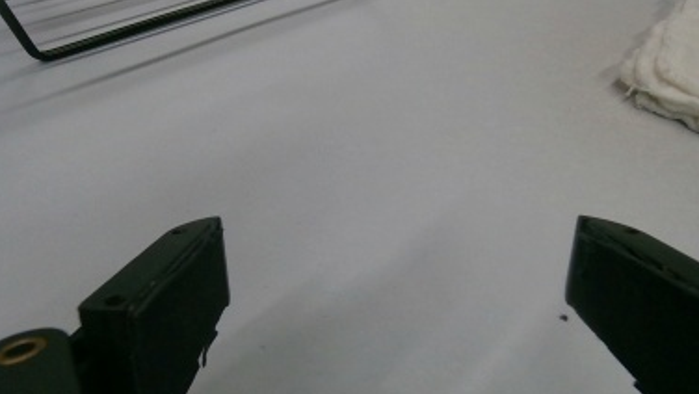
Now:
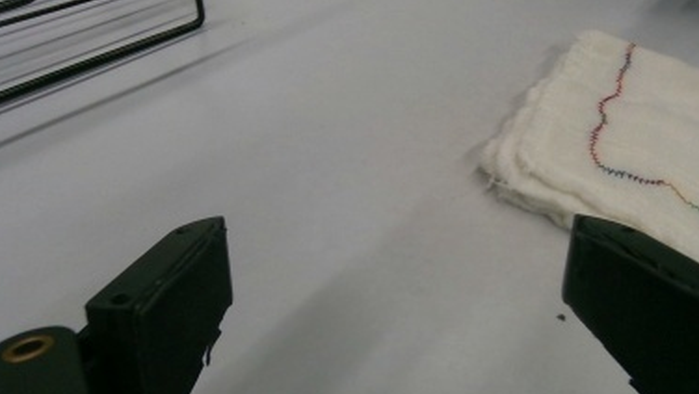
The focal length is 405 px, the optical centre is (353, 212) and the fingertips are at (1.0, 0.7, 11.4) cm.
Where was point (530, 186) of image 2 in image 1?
[669, 92]
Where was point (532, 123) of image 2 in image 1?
[665, 46]
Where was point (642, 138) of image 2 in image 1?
out of view
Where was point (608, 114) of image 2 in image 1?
out of view
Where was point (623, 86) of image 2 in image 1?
out of view
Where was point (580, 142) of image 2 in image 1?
out of view
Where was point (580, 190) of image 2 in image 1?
out of view
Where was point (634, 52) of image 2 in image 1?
out of view
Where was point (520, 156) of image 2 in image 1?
[658, 69]
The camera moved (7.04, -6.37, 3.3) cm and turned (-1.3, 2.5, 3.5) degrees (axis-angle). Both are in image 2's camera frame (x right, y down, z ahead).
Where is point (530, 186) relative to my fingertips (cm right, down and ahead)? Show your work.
In image 1: (669, 92)
Lens distortion: small
Corrected for the turn = (669, 92) rotated by (1.3, -2.5, -3.5) degrees = (636, 68)
Disparity in y = 68 − 186 = -118 px
Pixels from centre = 68 − 212 = -144 px
Depth = (focal length × move down − pixels from centre × move ahead) ÷ disparity = (405 × (-6.37) − (-144) × 3.3) ÷ (-118) = (-2579.85 − (-475.2)) ÷ (-118) = -2104.65 ÷ (-118) = 17.8 cm
Right of the camera = (x − centre x) × depth ÷ focal length = (530 − 353) × 17.8 ÷ 405 = 7.8 cm
Down from the camera = (y − centre y) × depth ÷ focal length = (186 − 212) × 17.8 ÷ 405 = -1.1 cm
From the fingertips = (right, down, depth) − fingertips = (7.8, -1.1, 17.8) − (1.0, 0.7, 11.4) = (6.8, -1.8, 6.4) cm
Would closing now pinch that exact spot? no
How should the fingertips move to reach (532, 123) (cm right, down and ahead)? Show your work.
In image 1: (665, 46)
Lens distortion: small
Corrected for the turn = (665, 46) rotated by (1.3, -2.5, -3.5) degrees = (630, 23)
Disparity in y = 23 − 123 = -100 px
Pixels from centre = 23 − 212 = -189 px
Depth = (focal length × move down − pixels from centre × move ahead) ÷ disparity = (405 × (-6.37) − (-189) × 3.3) ÷ (-100) = (-2579.85 − (-623.7)) ÷ (-100) = -1956.15 ÷ (-100) = 19.6 cm
Right of the camera = (x − centre x) × depth ÷ focal length = (532 − 353) × 19.6 ÷ 405 = 8.7 cm
Down from the camera = (y − centre y) × depth ÷ focal length = (123 − 212) × 19.6 ÷ 405 = -4.3 cm
From the fingertips = (right, down, depth) − fingertips = (8.7, -4.3, 19.6) − (1.0, 0.7, 11.4) = (7.7, -5.0, 8.2) cm
Would closing now pinch that exact spot? no
